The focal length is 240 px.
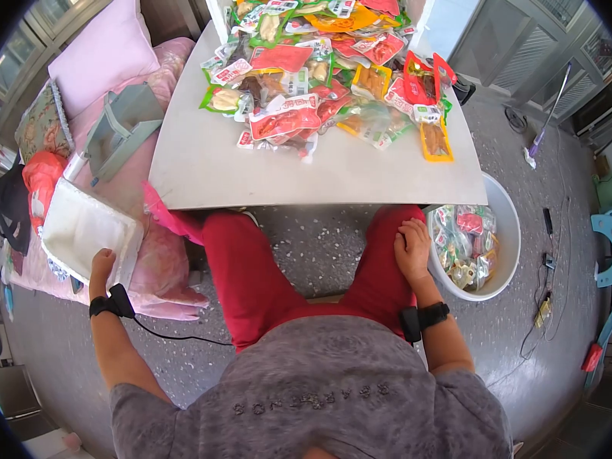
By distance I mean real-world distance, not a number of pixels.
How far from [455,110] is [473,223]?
0.486 meters

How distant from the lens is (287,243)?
0.880 metres

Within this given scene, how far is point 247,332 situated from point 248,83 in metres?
0.492

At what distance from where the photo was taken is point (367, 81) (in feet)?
1.354

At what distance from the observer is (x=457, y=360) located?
297 millimetres

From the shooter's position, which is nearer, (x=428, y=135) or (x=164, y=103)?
(x=428, y=135)

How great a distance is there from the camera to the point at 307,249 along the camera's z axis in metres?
0.882

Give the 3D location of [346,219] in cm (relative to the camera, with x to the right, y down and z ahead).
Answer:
(15.3, -4.0, 88.7)

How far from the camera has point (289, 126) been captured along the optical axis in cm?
41.3

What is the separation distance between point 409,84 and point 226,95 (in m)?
0.402

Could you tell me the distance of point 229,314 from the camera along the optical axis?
434mm

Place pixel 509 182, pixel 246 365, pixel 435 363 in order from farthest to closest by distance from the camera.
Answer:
1. pixel 509 182
2. pixel 435 363
3. pixel 246 365

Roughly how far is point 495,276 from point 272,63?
1.067 m

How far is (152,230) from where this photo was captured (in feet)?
1.719

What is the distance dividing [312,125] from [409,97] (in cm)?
24.0

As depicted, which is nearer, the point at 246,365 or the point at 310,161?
the point at 246,365

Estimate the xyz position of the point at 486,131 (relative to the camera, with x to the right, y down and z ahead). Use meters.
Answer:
(1.040, -0.568, 0.960)

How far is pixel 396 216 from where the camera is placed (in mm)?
460

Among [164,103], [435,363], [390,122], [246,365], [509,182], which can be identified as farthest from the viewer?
[509,182]

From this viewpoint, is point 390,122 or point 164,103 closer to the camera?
point 390,122

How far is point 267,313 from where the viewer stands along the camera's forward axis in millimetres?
430

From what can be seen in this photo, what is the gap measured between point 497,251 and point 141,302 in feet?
4.193

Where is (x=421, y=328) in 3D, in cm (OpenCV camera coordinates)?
(21.4, 18.3, 36.8)
